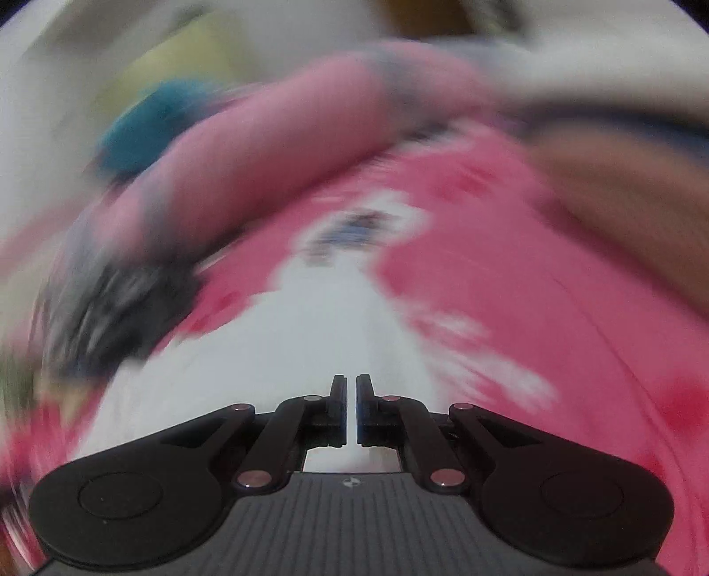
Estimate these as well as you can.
The surface at <460, 558> sits 0.036 m from the camera.
Straight-line distance, the surface at <478, 347> to the surface at <520, 190>: 0.268 m.
The range from the camera to the surface at <601, 320> is 0.191 m.
The vector from the surface at <601, 320> to the surface at <267, 59> has a length of 2.557 m.
